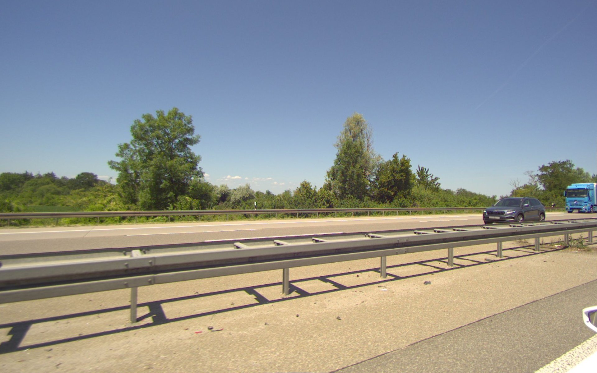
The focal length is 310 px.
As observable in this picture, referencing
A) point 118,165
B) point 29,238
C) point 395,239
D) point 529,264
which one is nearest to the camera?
point 395,239

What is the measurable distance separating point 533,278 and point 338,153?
28.2 metres

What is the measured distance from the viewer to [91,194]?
27311 millimetres

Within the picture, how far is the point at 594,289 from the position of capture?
481cm

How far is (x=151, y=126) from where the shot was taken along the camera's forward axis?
25197mm

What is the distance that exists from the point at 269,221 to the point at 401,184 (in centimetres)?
2209

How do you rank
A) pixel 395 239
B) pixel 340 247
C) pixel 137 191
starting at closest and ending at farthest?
pixel 340 247 < pixel 395 239 < pixel 137 191

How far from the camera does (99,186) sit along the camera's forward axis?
26.4 m

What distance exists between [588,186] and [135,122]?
56.4 metres

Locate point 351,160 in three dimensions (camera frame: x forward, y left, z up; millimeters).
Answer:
(32713, -5457, 2945)

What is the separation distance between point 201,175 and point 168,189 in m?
3.30

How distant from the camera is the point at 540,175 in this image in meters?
67.7

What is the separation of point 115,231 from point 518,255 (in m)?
14.4

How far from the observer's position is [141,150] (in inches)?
1005

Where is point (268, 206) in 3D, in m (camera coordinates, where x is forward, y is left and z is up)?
(27.88, 2.98, -1.57)

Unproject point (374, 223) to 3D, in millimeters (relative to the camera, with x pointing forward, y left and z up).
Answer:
(17440, -4185, -1888)

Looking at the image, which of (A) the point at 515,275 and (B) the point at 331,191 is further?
(B) the point at 331,191

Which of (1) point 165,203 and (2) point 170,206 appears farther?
(1) point 165,203

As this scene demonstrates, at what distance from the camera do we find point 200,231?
13288 millimetres

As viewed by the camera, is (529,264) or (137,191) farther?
(137,191)

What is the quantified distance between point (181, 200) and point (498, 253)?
2307cm

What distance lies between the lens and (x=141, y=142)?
90.3 feet

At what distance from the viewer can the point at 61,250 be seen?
8069 mm
